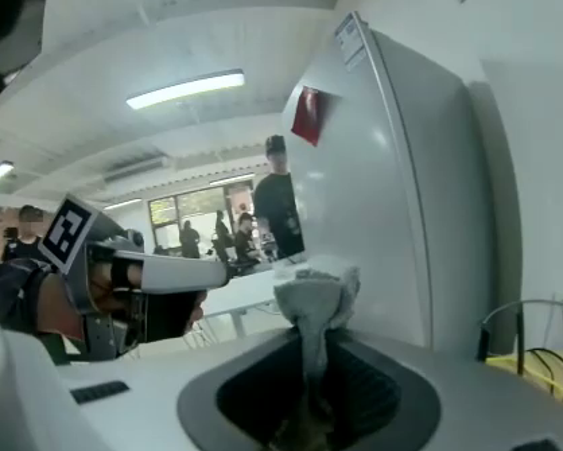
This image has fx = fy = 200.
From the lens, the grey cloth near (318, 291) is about 0.102 m away.
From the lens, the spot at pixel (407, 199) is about 0.311 m away.
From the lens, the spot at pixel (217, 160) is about 3.968 m away.
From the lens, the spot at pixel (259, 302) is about 0.909 m away.
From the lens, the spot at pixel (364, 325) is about 0.509 m away.
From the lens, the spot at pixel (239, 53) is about 1.770 m away.
